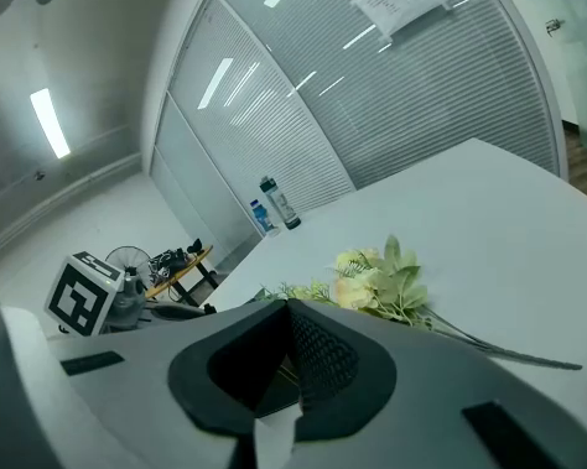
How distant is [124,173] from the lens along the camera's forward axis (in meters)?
2.751

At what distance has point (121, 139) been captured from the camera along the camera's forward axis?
2.349 m

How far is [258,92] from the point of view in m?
0.955

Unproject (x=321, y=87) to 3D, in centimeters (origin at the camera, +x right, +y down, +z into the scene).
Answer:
(15.0, -75.1, 77.9)

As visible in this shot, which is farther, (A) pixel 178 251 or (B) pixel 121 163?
(B) pixel 121 163

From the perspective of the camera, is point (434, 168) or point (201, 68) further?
point (201, 68)

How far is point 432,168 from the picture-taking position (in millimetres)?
486

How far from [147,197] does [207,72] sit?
2982 mm

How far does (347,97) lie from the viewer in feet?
2.468

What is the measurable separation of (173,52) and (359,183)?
1974 millimetres

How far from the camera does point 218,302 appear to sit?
0.598m

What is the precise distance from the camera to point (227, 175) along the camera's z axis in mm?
1627

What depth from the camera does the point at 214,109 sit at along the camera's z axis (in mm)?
1222

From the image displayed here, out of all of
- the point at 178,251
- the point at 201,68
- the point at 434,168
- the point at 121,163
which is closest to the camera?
the point at 434,168

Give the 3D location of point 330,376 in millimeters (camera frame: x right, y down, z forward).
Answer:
(16, 64, 74)

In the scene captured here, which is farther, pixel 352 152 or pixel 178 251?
pixel 178 251

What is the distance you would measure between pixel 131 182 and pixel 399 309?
4.320m

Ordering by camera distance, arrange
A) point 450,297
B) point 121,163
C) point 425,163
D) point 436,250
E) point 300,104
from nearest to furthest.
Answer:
point 450,297, point 436,250, point 425,163, point 300,104, point 121,163

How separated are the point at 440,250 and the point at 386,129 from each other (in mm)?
759

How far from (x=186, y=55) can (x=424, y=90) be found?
70.40 inches

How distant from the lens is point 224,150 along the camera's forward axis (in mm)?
1444

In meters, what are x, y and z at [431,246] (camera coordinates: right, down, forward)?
(0.236, 0.027, 0.282)

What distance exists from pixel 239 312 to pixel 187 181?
2572 mm
